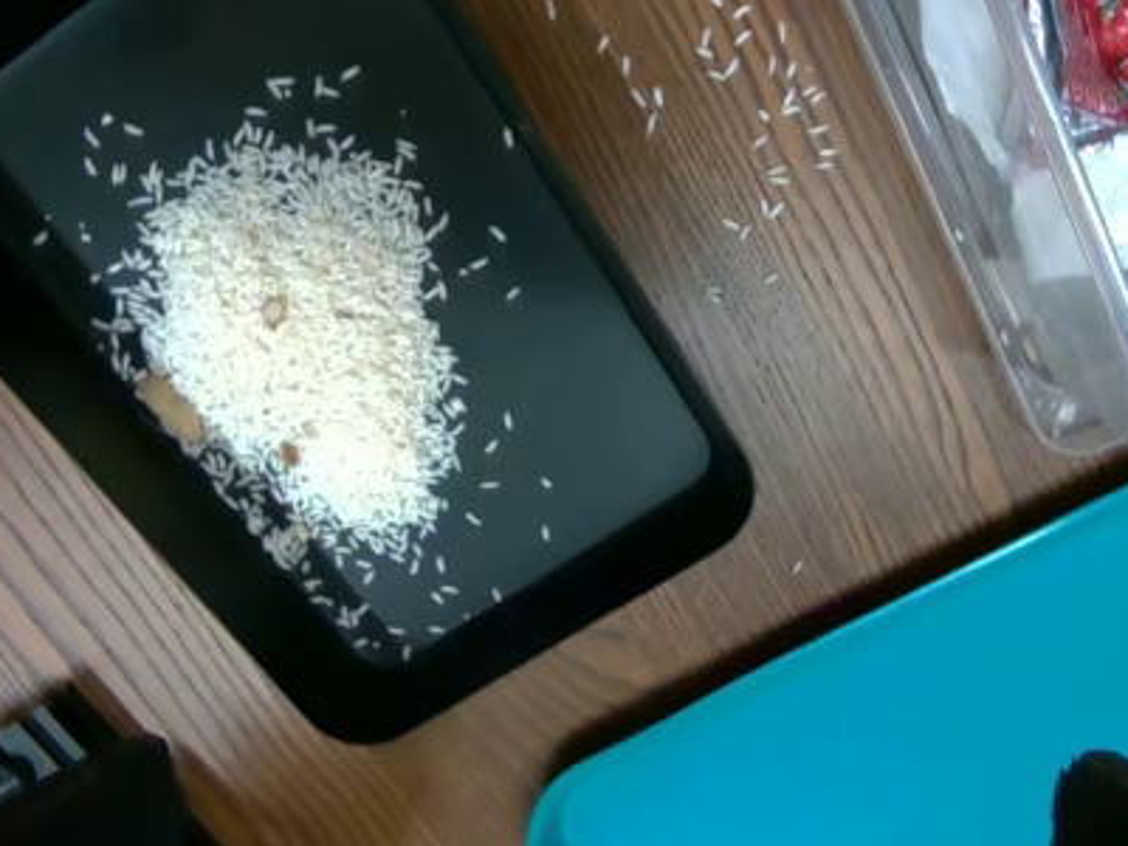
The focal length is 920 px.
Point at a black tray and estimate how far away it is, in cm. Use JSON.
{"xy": [66, 38], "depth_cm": 29.4}
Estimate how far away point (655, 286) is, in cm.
32.9
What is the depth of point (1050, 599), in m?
0.374
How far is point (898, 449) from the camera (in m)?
0.354
